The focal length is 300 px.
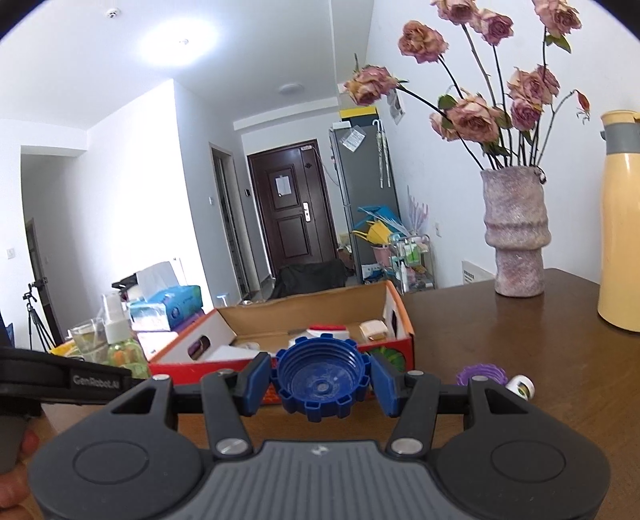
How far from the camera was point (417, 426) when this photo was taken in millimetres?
64

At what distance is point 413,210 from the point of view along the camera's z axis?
7.439 feet

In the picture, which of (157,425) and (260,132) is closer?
(157,425)

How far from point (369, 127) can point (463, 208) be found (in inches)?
74.64

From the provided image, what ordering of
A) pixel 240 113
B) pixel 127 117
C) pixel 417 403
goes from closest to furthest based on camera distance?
pixel 417 403
pixel 127 117
pixel 240 113

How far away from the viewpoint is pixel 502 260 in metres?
0.485

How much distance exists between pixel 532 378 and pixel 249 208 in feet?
14.877

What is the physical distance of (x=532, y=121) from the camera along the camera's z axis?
12.42 inches

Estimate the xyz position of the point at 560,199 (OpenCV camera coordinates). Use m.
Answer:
(0.634, -0.238, 0.575)

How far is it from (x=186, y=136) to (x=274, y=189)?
2128 millimetres

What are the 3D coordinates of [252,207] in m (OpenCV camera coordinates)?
(-1.095, -1.289, 4.533)

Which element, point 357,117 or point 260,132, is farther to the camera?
point 260,132

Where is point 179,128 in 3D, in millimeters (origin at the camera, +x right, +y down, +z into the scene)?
(-1416, -1593, 2401)

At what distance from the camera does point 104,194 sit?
252.8cm

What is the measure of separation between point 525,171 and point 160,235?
117.40 inches

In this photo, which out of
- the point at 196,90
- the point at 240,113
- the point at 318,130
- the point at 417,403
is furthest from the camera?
the point at 318,130

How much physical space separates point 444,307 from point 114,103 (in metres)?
3.601

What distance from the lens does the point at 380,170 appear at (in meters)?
2.831

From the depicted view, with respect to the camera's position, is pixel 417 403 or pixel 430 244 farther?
pixel 430 244

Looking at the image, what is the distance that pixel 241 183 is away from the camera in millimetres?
4120

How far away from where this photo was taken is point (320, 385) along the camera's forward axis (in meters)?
0.138

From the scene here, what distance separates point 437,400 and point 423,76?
1.749 metres

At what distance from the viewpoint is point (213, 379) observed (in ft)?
0.301
